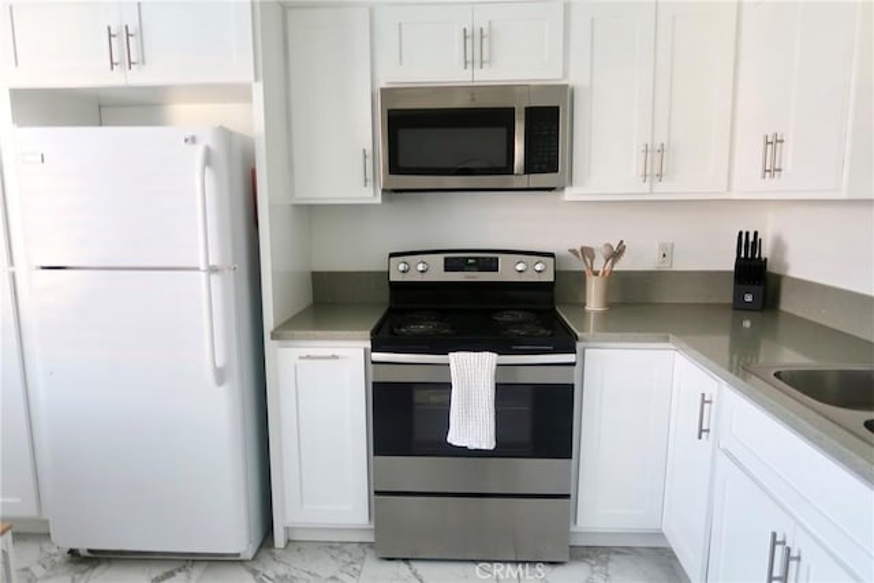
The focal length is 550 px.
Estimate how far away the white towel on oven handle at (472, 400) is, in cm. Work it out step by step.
Edges: (473, 352), (471, 449)
Physical size ≈ 34.2 cm
Size in the image = √((473 - 471)² + (449 - 352)²) = 97 px
Depth = focal length · physical size / size in the image = 550 · 34.2 / 97 = 193.9 cm
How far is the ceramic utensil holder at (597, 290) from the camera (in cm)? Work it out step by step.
Edges: (597, 275), (596, 311)
Physical size ≈ 15.8 cm
Size in the image = √((597 - 596)² + (311 - 275)²) = 36 px
Depth = focal length · physical size / size in the image = 550 · 15.8 / 36 = 241.4 cm
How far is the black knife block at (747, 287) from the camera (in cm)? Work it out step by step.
Edges: (751, 257), (748, 310)
Physical size ≈ 23.2 cm
Size in the image = √((751 - 748)² + (310 - 257)²) = 53 px
Depth = focal length · physical size / size in the image = 550 · 23.2 / 53 = 240.8 cm
